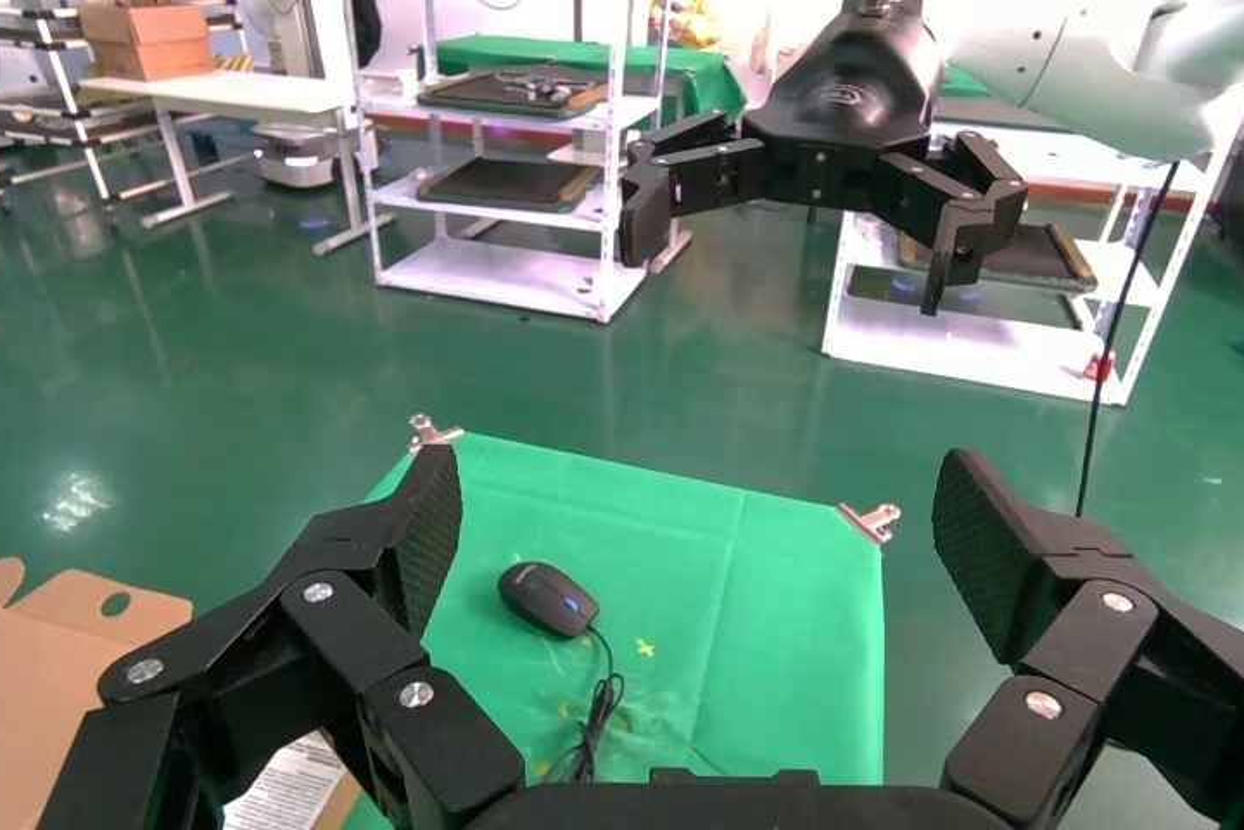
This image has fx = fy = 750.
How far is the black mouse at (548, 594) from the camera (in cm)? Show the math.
True span: about 5.7 cm
Edge pixels: (531, 621), (563, 573)
Apparent span = sqrt((563 - 531)^2 + (621 - 573)^2) = 58 px
Distance = focal length * true span / apparent span = 750 * 5.7 / 58 = 73.7 cm
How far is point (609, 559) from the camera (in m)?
0.826
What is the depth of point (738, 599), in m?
0.790
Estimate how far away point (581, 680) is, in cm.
69.0
